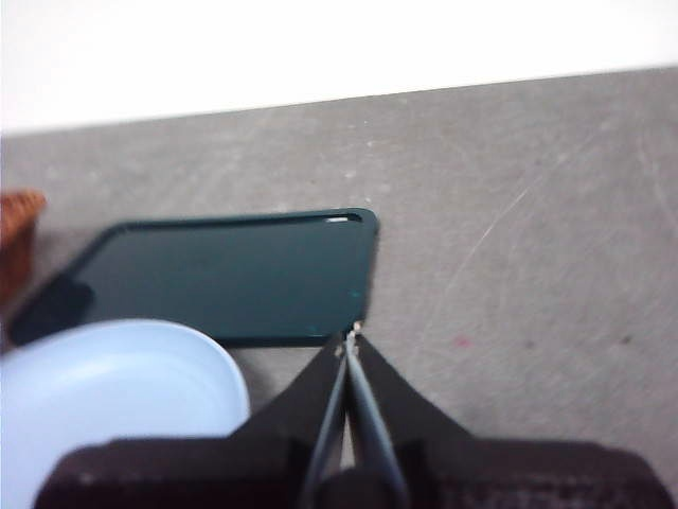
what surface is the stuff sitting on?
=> A scuffed grey surface
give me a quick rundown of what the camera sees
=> A pale blue round plate or dish is at the lower left, with a dark green rectangular tray behind it and part of a brown object at the left edge. The gripper's dark jaws come in from the bottom, and the right side of the scuffed grey surface is mostly clear. The background at the top is bright white.
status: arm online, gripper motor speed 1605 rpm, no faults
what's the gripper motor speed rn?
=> 1605 rpm
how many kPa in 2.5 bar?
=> 2.5 bar is 250 kPa.
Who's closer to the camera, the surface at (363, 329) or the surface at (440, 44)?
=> the surface at (363, 329)
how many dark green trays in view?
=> There is one dark green tray.
